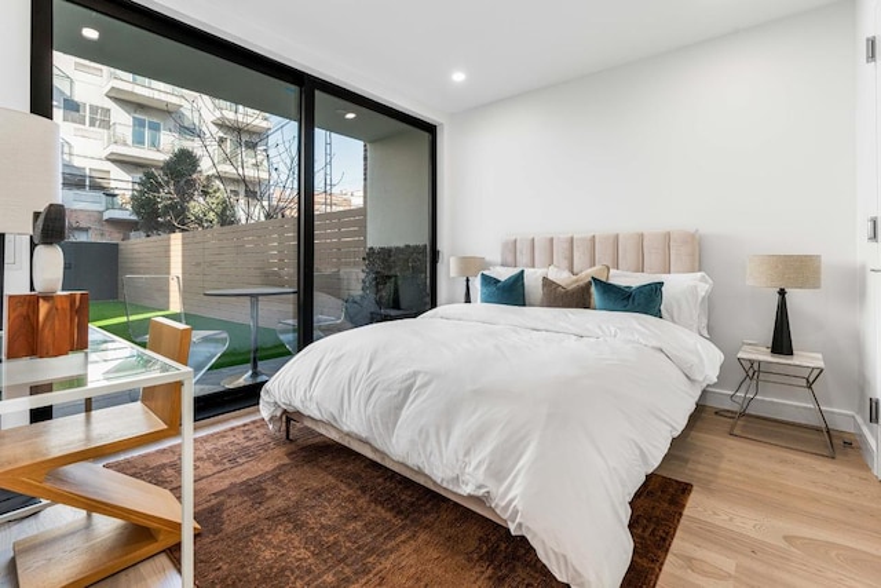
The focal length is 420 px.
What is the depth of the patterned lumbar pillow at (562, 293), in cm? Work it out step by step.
Opposite edges: (541, 291), (591, 294)
Real size ≈ 34.8 cm
Apparent size = √((591 - 541)² + (294 - 291)²) = 50 px
Distance from the camera = focal length × real size / apparent size = 420 × 34.8 / 50 = 292.3 cm
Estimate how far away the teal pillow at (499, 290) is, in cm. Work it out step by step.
Opposite edges: (479, 287), (525, 287)
Real size ≈ 36.5 cm
Apparent size = 525 - 479 = 46 px
Distance from the camera = focal length × real size / apparent size = 420 × 36.5 / 46 = 333.3 cm
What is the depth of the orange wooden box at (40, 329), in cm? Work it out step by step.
Opposite edges: (4, 320), (89, 320)
Real size ≈ 27.2 cm
Apparent size = 89 - 4 = 85 px
Distance from the camera = focal length × real size / apparent size = 420 × 27.2 / 85 = 134.4 cm
